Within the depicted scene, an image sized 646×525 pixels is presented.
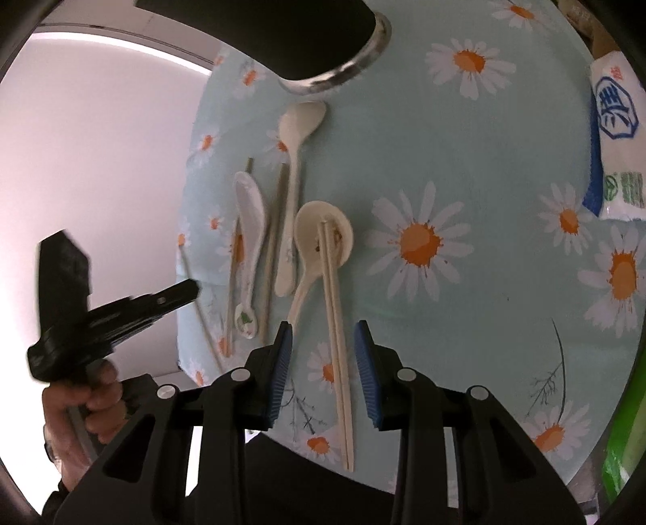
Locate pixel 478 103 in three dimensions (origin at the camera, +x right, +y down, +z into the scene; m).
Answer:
(0.094, -0.098, 0.100)

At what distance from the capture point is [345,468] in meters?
0.154

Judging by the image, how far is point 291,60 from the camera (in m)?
0.136

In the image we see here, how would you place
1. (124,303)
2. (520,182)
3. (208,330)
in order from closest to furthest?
(520,182), (124,303), (208,330)

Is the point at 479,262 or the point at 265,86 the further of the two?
the point at 265,86

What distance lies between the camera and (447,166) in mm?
117

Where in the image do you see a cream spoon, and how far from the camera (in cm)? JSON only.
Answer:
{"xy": [323, 238], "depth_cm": 15.4}

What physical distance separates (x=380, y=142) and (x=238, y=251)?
152 millimetres

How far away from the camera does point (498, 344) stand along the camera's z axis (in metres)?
0.103

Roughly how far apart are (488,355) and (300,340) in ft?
0.422

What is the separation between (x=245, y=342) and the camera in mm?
215

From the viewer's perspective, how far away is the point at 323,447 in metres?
0.167

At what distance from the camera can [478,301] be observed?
110 millimetres

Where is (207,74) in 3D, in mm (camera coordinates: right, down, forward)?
(-758, -1299, 1155)

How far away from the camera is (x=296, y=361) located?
0.180 meters

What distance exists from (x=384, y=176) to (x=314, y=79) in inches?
4.21

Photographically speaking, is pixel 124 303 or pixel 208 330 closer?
pixel 124 303

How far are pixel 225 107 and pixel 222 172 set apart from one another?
97 mm
